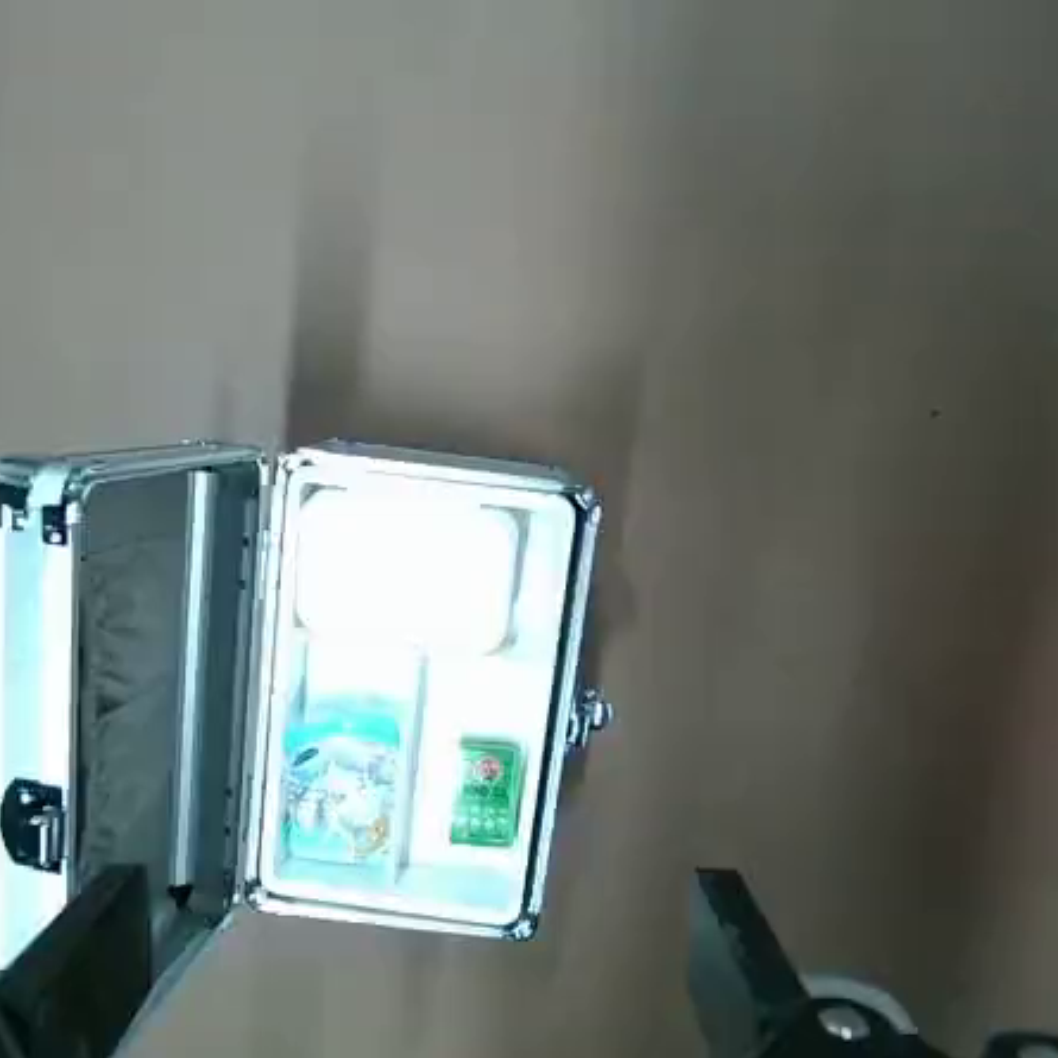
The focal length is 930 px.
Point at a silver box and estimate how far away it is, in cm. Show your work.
Location: (284, 683)
Edges: (278, 456), (294, 913)
Size in pixels = √((294 − 278)² + (913 − 456)²) = 457 px
True size ≈ 24.9 cm
Distance = focal length × true size ÷ size in pixels = 930 × 24.9 ÷ 457 = 50.7 cm
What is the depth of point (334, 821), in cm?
51.6
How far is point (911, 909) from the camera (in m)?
0.628
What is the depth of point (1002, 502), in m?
0.570
